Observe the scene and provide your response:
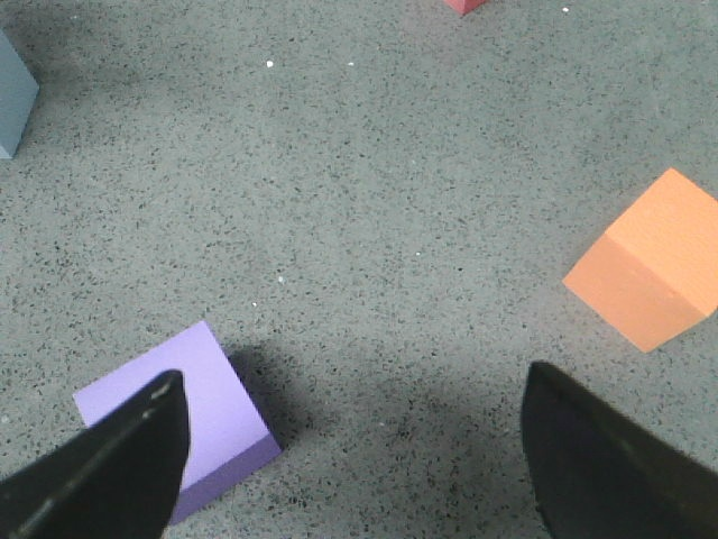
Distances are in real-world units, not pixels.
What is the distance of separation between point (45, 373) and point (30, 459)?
4.3cm

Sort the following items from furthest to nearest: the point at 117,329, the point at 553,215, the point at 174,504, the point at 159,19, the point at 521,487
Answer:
the point at 159,19 > the point at 553,215 > the point at 117,329 > the point at 521,487 > the point at 174,504

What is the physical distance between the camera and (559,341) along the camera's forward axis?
1.029 ft

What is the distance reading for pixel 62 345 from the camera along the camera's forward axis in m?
0.302

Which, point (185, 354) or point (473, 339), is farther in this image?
point (473, 339)

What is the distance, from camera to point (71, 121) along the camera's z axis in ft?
1.206

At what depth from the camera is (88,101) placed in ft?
1.233

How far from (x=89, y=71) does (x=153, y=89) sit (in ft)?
0.158

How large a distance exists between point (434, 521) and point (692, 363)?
0.170 metres

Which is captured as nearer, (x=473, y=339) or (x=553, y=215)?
(x=473, y=339)

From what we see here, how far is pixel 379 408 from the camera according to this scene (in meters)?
0.294

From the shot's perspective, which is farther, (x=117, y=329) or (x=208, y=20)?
(x=208, y=20)

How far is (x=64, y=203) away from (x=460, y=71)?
28.0cm

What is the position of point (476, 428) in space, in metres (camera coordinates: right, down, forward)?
(0.063, 0.090, 0.291)

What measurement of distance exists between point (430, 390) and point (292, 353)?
0.078 metres

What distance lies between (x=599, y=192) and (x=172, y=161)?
27.6 centimetres

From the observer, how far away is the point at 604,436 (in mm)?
80

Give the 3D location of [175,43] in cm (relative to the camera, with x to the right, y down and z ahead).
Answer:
(-13.0, -15.4, 40.2)

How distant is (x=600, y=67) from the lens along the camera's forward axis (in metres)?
0.408

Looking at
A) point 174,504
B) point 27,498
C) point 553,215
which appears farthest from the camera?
point 553,215

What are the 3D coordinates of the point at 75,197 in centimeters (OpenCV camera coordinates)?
(-17.2, -3.6, 34.3)

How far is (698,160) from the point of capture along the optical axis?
0.374 m

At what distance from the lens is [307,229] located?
1.112 ft
